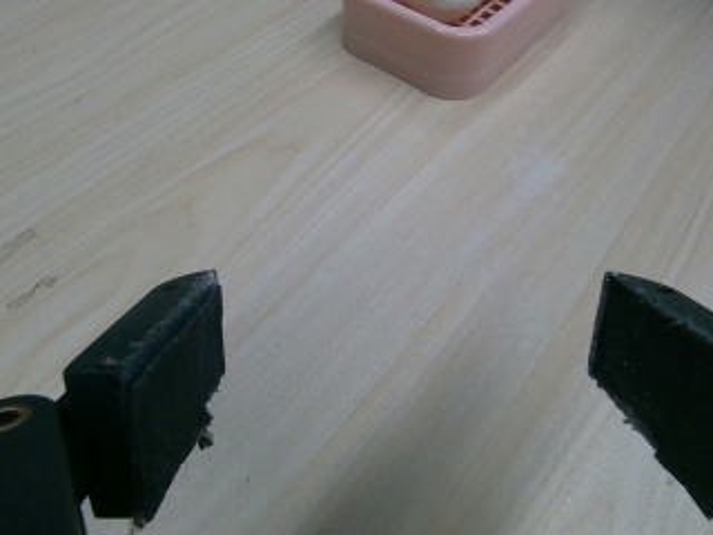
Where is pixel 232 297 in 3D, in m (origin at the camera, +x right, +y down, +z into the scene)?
(-0.047, 0.012, 0.186)

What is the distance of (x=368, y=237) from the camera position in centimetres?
20.0

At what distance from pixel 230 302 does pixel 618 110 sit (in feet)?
0.68

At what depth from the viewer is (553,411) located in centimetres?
16.4

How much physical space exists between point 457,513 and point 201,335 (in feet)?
0.35

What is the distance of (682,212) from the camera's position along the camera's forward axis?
8.10 inches

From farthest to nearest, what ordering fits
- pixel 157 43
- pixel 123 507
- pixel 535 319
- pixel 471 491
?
pixel 157 43 → pixel 535 319 → pixel 471 491 → pixel 123 507

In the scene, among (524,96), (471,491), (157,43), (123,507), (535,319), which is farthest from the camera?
(157,43)

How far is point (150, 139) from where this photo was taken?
22.9cm

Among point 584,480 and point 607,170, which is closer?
point 584,480

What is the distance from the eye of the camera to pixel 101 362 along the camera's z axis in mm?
65

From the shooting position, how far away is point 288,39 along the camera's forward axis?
0.877 feet

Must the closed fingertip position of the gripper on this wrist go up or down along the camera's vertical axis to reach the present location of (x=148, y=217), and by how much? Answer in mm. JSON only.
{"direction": "up", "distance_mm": 29}

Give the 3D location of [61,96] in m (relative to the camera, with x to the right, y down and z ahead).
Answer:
(-0.148, -0.085, 0.243)

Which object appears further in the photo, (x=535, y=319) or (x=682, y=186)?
(x=682, y=186)

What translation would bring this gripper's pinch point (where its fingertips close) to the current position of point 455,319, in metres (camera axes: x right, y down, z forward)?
(0.025, 0.012, 0.068)

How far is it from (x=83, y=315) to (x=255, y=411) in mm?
77

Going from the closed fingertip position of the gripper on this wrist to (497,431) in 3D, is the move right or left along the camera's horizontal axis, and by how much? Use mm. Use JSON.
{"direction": "right", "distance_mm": 36}

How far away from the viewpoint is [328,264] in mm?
194

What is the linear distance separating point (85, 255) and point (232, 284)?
6.2 centimetres

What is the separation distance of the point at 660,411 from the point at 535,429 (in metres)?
0.09

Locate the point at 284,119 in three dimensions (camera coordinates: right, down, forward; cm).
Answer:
(-3.5, -7.2, 23.5)

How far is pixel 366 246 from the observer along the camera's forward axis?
0.648 feet

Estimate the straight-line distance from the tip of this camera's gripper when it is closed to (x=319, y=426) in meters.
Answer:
0.07

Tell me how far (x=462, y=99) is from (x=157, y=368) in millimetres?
214

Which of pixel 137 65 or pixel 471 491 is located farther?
pixel 137 65

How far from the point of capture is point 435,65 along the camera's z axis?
0.23 meters
